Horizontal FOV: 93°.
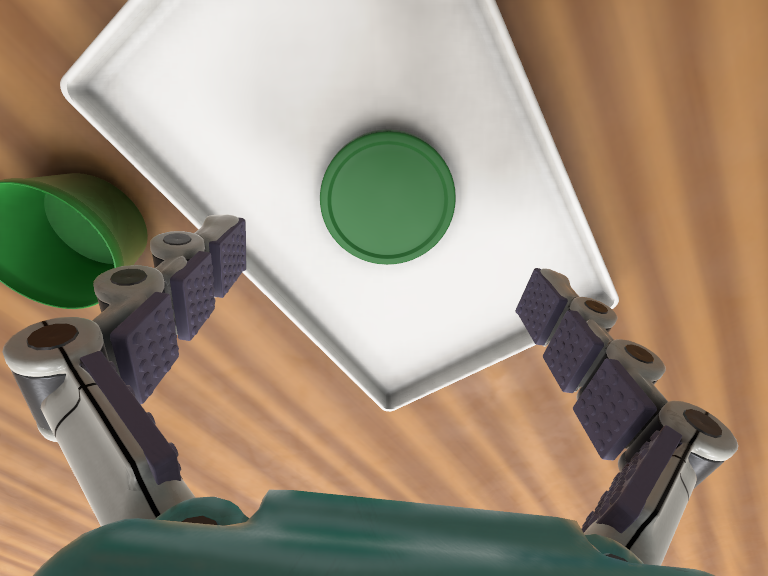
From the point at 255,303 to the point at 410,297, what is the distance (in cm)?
11.9

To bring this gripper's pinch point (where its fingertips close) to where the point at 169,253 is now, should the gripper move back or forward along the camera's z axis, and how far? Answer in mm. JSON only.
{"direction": "back", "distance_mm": 42}

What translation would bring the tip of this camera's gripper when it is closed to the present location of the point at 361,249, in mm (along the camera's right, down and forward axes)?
(-18, -17, 92)

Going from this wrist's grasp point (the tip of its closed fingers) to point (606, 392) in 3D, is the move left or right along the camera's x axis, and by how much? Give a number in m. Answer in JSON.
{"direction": "right", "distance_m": 0.059}

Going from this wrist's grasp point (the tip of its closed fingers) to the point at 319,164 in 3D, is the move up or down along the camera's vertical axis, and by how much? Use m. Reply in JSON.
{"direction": "up", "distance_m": 0.067}

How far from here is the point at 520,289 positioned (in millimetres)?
267

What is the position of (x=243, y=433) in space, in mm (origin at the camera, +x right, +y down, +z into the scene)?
(-139, 144, 358)

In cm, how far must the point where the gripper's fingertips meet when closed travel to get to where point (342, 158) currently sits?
9.3

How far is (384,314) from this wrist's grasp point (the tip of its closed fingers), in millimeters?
132

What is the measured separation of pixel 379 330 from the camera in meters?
0.286

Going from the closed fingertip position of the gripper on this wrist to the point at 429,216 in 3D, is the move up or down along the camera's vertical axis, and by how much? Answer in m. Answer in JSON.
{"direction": "up", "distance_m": 0.037}

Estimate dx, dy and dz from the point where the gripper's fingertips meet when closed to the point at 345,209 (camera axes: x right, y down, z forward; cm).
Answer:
(-2.7, -4.1, 7.8)

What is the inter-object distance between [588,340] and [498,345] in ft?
0.598

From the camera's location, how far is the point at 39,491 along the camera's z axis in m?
0.410

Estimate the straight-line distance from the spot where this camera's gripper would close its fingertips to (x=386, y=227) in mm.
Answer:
89

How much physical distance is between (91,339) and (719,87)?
30.5 cm

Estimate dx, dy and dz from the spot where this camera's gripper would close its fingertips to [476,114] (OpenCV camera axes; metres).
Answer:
(0.050, -0.090, 0.056)

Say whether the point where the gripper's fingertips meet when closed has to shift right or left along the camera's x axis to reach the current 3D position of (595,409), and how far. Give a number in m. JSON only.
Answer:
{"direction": "right", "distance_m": 0.058}

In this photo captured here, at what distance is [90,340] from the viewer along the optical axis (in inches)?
2.88

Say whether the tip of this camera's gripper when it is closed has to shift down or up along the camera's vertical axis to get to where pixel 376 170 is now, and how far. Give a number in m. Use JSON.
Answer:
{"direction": "up", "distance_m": 0.061}
